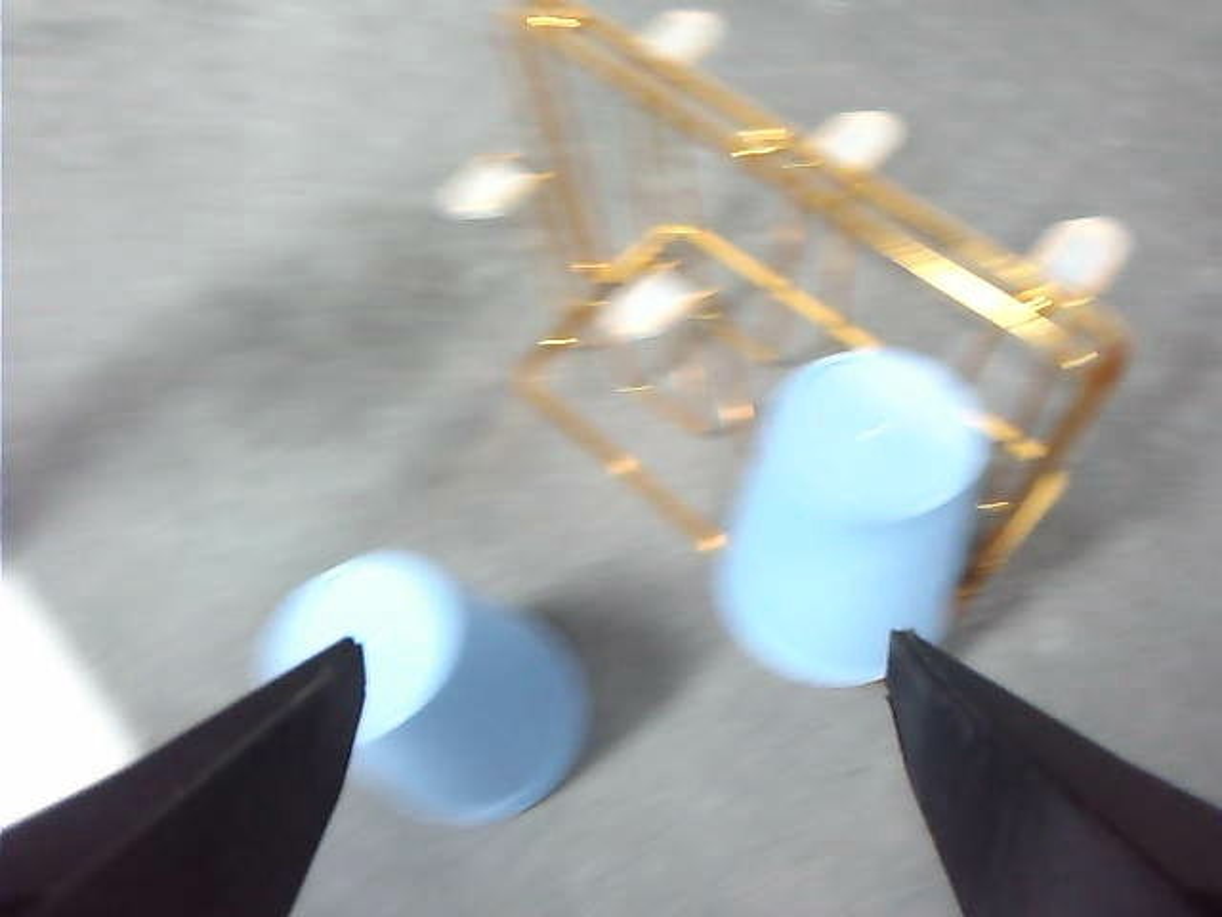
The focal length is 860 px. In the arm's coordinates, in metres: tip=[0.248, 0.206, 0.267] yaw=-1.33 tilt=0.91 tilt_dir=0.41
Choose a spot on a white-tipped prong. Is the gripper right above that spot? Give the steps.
White-tipped prong: at (1079, 253)
Going straight down, the gripper lands at: (748, 846)
Gap right in the image: about 0.114 m
Gap up in the image: about 0.142 m
Image right, in the arm's axes = (cos(yaw), sin(yaw)) = (cos(-1.33), sin(-1.33)) = (0.238, -0.971)
Image up, in the arm's axes = (-sin(yaw), cos(yaw)) = (0.971, 0.238)
Move = gap right * image right + gap up * image up = 0.114 * (0.238, -0.971) + 0.142 * (0.971, 0.238) = (0.165, -0.077) m
New position = tip + move = (0.248, 0.206) + (0.165, -0.077) = (0.413, 0.129) m
Distance to move = sqrt(0.165^2 + (-0.077)^2) = 0.182 m
Lined up (within 0.02 m)? 0.182 >= 0.02, so no
